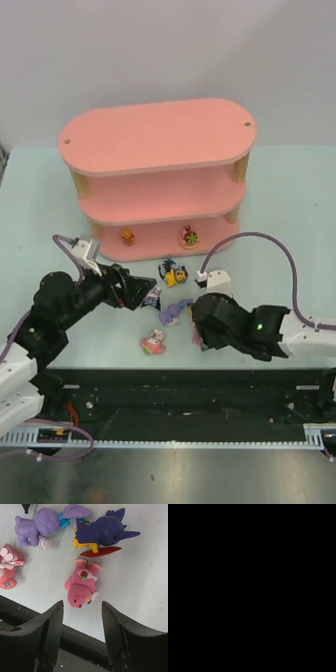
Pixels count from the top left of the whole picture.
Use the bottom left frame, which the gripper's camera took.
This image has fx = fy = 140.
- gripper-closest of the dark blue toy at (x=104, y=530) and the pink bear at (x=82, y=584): pink bear
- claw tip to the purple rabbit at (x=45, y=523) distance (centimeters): 10.0
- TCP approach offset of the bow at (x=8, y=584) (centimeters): 4.0
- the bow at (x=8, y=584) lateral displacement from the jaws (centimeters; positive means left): +10.0
